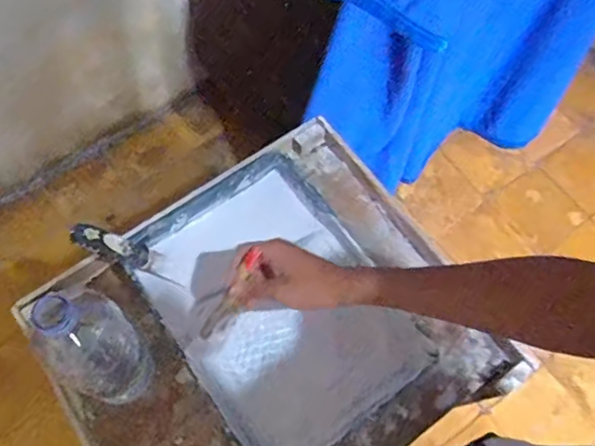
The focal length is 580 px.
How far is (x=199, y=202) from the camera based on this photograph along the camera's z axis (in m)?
0.80

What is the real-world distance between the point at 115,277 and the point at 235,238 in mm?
177

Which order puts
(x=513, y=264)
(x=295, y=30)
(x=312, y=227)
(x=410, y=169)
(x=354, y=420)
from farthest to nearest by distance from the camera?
(x=410, y=169) > (x=295, y=30) > (x=312, y=227) > (x=354, y=420) > (x=513, y=264)

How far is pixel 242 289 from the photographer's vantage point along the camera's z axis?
0.65m

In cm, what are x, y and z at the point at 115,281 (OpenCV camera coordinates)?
(-25.6, 8.2, 80.2)

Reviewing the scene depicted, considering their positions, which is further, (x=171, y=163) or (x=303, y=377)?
(x=171, y=163)

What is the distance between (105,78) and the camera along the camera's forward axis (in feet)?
5.00

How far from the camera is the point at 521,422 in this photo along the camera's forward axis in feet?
5.06

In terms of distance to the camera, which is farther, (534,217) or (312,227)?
(534,217)

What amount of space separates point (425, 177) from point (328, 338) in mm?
1050

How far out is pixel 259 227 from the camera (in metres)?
0.83

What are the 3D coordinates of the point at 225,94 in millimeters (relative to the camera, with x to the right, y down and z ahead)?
(-200, -357, 1590)

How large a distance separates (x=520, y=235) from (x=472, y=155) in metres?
0.27

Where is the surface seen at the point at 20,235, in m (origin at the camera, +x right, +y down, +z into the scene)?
(-0.746, 0.033, 1.511)

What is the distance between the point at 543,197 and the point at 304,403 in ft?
4.23

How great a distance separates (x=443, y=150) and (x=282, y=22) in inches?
25.85

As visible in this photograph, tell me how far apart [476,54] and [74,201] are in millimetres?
1099

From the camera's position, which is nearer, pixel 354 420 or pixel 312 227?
pixel 354 420

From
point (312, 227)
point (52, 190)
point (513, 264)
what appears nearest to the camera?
point (513, 264)

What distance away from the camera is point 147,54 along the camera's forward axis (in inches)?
59.42

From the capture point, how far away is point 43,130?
1520 mm

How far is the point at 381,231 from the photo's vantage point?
2.857 feet

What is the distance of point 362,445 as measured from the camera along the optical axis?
753 mm
